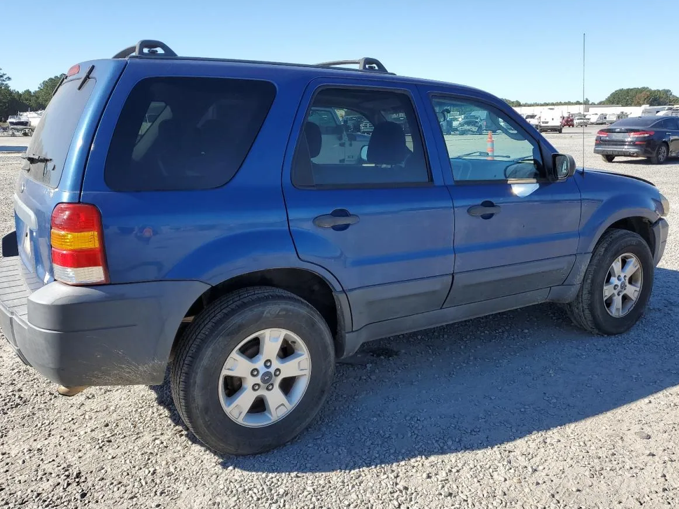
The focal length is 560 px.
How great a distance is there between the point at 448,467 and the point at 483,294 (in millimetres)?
1266

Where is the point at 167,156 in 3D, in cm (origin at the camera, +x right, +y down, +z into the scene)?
(-79, -45, 257)

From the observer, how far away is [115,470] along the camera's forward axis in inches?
107

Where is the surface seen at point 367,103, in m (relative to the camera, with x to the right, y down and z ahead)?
(0.17, -0.89, 3.31)

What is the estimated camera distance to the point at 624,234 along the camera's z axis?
4.27 meters

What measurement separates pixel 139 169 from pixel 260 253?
2.19 feet

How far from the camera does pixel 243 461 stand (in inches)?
111

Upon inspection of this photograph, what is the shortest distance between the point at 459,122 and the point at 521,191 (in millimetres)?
613

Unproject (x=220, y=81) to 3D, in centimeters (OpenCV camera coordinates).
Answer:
(-59, -85, 275)

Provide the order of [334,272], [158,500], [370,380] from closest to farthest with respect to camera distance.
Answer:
[158,500]
[334,272]
[370,380]

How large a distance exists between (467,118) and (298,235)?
1600mm

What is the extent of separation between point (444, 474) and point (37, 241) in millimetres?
2239

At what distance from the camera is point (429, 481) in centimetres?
265

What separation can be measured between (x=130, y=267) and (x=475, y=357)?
254cm

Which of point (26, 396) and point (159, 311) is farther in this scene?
point (26, 396)

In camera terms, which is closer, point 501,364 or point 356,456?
point 356,456

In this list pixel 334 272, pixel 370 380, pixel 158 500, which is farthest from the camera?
pixel 370 380

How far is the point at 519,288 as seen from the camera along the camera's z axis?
3.85 m

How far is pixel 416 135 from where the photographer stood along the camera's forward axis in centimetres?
339

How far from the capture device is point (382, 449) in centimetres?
290

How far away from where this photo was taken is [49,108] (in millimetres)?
3150

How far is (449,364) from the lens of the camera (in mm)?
3894

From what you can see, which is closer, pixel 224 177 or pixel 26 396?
pixel 224 177
